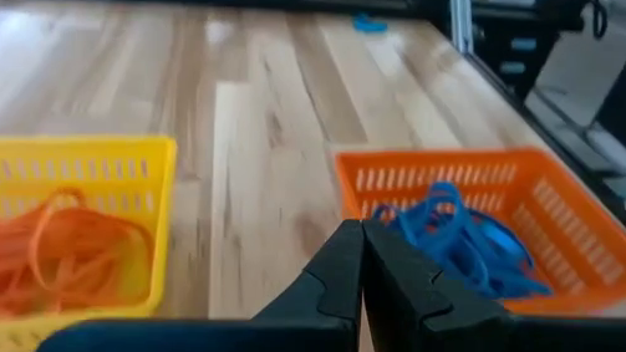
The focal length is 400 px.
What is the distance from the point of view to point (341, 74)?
44.4 cm

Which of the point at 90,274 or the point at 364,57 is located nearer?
the point at 90,274

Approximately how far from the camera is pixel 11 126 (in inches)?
12.40

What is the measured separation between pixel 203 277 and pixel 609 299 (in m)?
0.21

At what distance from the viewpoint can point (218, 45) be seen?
46.1 centimetres

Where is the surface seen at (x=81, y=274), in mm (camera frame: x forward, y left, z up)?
(209, 118, -50)

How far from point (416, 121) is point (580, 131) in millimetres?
2124

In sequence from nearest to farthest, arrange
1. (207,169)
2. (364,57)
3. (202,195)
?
1. (202,195)
2. (207,169)
3. (364,57)

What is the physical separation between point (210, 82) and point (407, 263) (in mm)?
359

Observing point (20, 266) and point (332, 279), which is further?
point (20, 266)

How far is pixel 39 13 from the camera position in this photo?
1.534 feet

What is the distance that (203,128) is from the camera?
1.118ft

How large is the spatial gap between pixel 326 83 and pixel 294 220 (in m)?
0.20

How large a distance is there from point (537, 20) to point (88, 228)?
683 millimetres

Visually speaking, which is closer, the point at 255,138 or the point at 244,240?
the point at 244,240

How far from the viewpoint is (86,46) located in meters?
0.42

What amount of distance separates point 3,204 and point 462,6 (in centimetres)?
54.7

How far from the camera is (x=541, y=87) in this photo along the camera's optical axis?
2383mm

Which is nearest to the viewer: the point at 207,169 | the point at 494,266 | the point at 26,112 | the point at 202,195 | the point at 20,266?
the point at 20,266

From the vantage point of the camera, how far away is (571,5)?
62.6 centimetres

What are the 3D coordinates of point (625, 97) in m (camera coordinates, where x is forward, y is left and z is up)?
(1.888, -1.525, 0.383)

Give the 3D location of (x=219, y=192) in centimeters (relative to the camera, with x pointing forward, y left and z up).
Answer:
(28.7, 6.6, -1.1)

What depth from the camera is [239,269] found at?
0.24 m
